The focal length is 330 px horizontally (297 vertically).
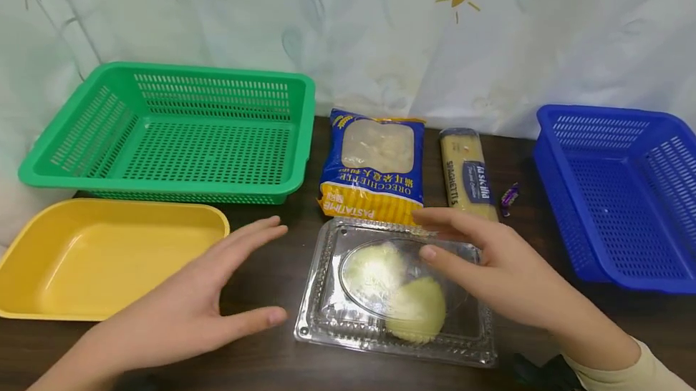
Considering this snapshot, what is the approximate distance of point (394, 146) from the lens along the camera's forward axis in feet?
1.870

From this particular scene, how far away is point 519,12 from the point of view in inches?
18.17

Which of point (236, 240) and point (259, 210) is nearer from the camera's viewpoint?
point (236, 240)

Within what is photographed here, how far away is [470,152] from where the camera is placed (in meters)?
0.587

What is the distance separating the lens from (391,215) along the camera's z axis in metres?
0.506

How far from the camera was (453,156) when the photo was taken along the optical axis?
0.579m

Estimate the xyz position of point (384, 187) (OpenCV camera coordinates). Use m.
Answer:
(0.057, -0.015, 0.513)

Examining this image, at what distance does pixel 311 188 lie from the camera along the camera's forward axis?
1.867ft

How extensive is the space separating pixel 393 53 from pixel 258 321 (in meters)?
0.482

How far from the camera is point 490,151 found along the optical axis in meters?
0.669

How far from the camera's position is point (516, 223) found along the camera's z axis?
544 millimetres

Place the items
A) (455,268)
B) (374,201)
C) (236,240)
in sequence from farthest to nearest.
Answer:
(374,201), (236,240), (455,268)

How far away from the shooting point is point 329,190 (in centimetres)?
50.2

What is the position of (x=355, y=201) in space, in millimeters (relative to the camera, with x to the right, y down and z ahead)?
(12, 10, 500)

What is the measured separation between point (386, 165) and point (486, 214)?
18.1 centimetres

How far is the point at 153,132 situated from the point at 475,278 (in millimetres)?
592

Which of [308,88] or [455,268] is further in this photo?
[308,88]

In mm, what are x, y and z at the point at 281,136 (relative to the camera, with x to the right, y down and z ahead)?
(-122, -121, 619)

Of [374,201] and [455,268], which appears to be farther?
[374,201]

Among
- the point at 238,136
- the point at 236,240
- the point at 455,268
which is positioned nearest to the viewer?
the point at 455,268

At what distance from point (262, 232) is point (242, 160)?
0.287 meters

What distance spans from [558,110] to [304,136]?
16.91 inches

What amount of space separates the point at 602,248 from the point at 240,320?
1.423 feet
